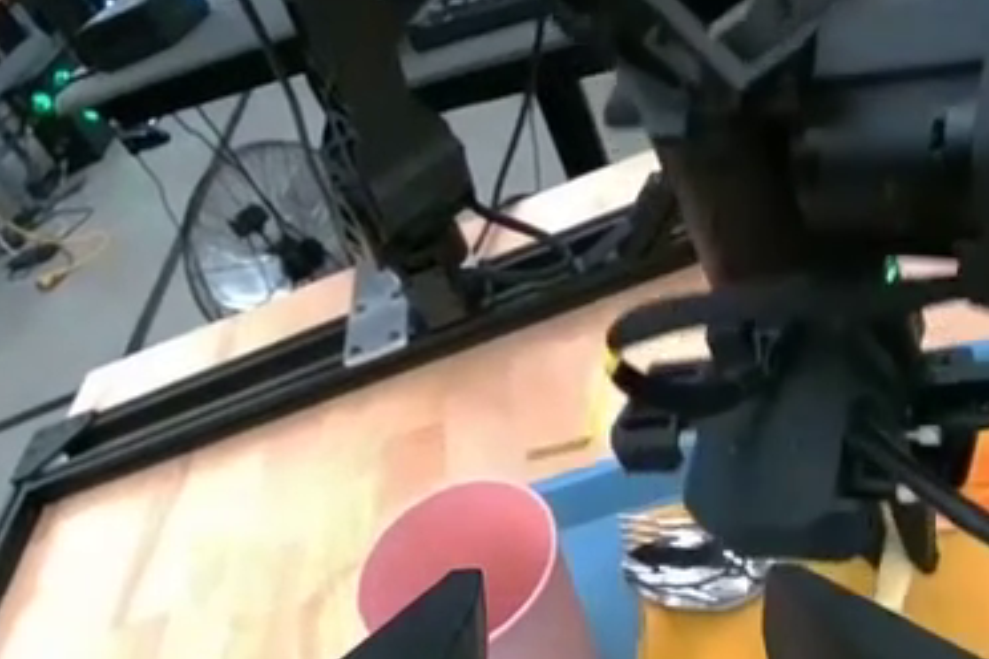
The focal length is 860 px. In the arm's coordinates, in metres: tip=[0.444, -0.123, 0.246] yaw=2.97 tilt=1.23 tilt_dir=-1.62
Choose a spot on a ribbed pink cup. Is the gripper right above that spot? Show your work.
Ribbed pink cup: at (482, 527)
Where the gripper would land: below the image
Offset right in the image ≈ -0.086 m
Offset up in the image ≈ 0.173 m
Image right, in the arm's axes = (cos(yaw), sin(yaw)) = (cos(2.97), sin(2.97)) = (-0.985, 0.171)
Image up, in the arm's axes = (-sin(yaw), cos(yaw)) = (-0.171, -0.985)
Move = offset right × image right + offset up × image up = -0.086 × (-0.985, 0.171) + 0.173 × (-0.171, -0.985) = (0.055, -0.185) m
Target = tip + move = (0.444, -0.123) + (0.055, -0.185) = (0.499, -0.308) m
Distance to move = √(0.055² + (-0.185)²) = 0.193 m
Lined up (within 0.02 m)? 0.193 ≥ 0.02, so no
